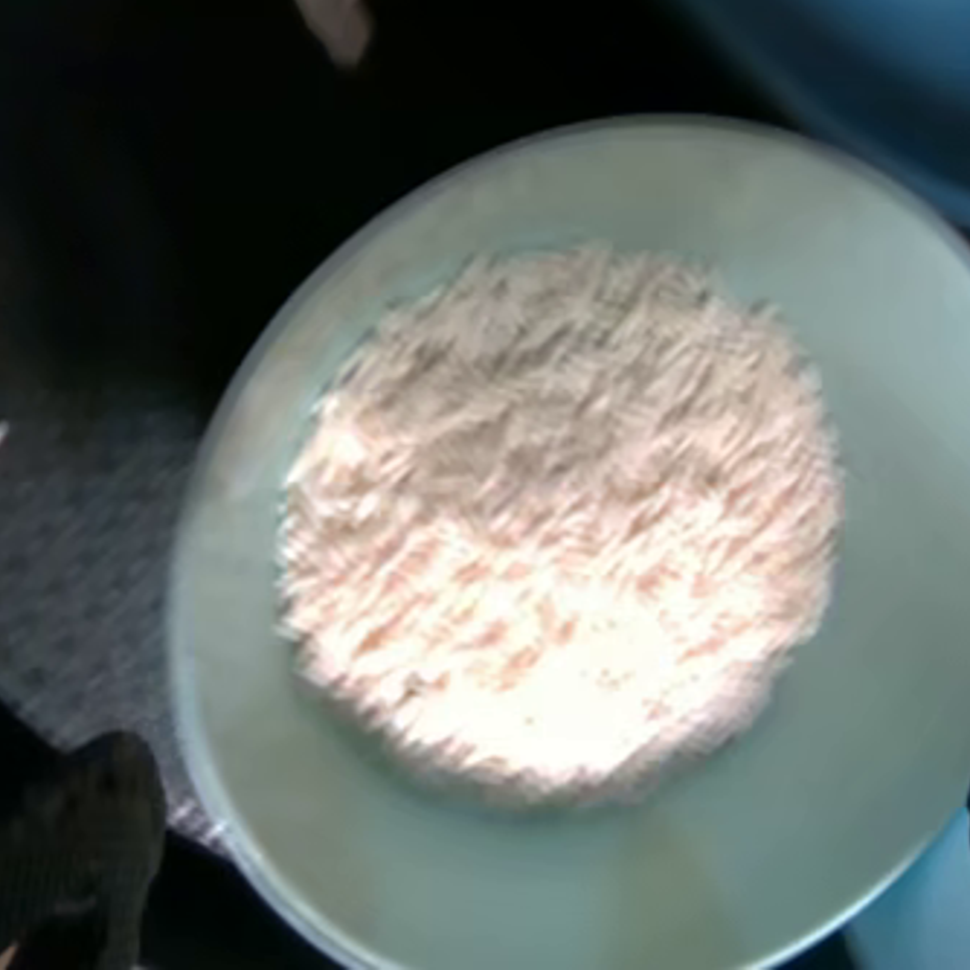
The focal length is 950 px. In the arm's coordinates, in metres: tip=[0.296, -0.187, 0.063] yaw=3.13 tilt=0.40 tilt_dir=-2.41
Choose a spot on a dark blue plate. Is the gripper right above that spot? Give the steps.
Dark blue plate: at (861, 13)
Spot straight below the gripper: (462, 602)
Error right in the image ≈ 0.069 m
Error up in the image ≈ 0.093 m
Image right, in the arm's axes = (cos(yaw), sin(yaw)) = (cos(3.13), sin(3.13)) = (-1.000, 0.012)
Image up, in the arm's axes = (-sin(yaw), cos(yaw)) = (-0.012, -1.000)
Move = error right · image right + error up · image up = 0.069 · (-1.000, 0.012) + 0.093 · (-0.012, -1.000) = (-0.070, -0.092) m
Target = tip + move = (0.296, -0.187) + (-0.070, -0.092) = (0.226, -0.279) m
Distance to move = √((-0.070)² + (-0.092)²) = 0.116 m
Lined up (within 0.02 m)? 0.116 ≥ 0.02, so no
